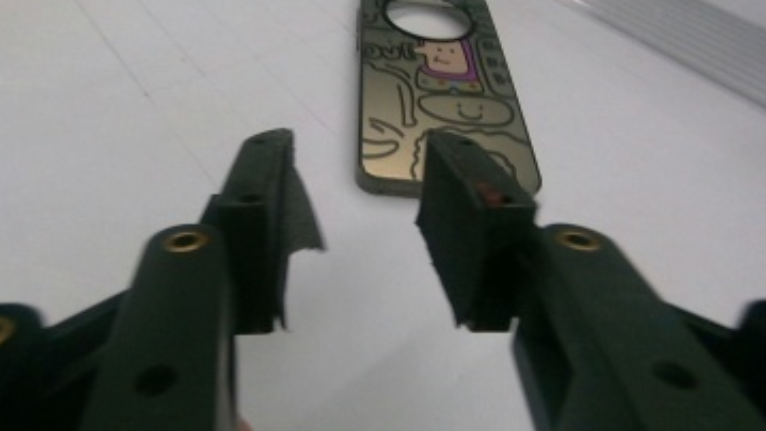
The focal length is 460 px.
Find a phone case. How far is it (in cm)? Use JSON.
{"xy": [440, 92], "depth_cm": 22.4}
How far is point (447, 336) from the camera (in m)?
0.159
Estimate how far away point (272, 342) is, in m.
0.152
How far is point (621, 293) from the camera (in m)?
0.063
